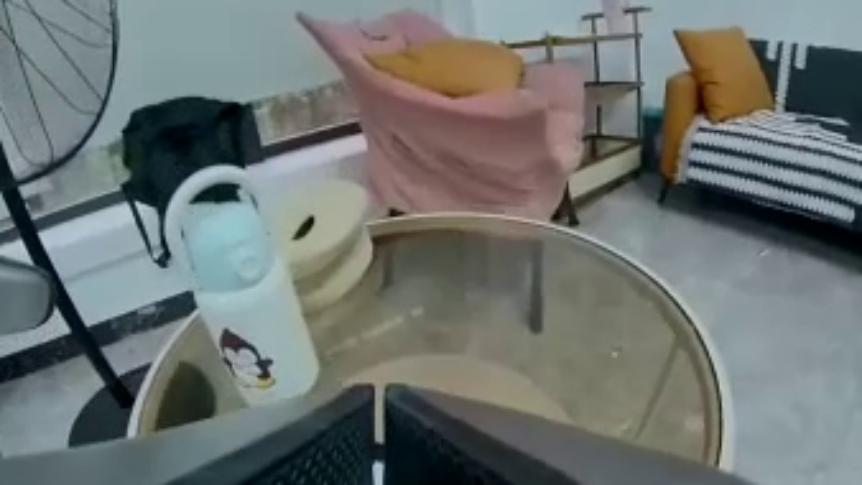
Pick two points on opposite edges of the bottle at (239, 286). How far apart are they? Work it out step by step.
Physical size ≈ 7.4 cm
Edges: (198, 302), (286, 269)
Size in pixels = √((286 - 198)² + (302 - 269)²) = 94 px
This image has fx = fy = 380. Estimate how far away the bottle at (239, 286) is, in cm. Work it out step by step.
Depth = focal length × physical size / size in pixels = 380 × 7.4 / 94 = 29.9 cm
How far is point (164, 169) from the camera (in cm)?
102.3
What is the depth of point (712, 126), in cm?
108.1
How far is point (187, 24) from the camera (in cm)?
111.4
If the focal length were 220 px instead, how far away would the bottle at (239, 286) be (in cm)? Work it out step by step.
Depth = focal length × physical size / size in pixels = 220 × 7.4 / 94 = 17.3 cm
